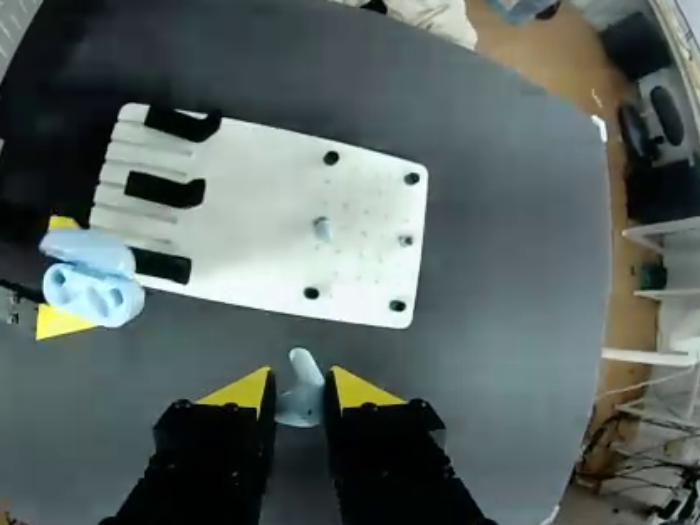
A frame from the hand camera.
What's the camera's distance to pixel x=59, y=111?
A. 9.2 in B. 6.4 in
A
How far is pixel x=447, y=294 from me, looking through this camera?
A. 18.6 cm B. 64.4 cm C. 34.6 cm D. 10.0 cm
C
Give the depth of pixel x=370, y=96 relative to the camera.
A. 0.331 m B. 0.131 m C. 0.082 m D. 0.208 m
A
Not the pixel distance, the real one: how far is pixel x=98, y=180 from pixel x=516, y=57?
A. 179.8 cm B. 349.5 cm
A
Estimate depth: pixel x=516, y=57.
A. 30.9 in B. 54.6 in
B
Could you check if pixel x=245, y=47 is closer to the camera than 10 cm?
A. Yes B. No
B
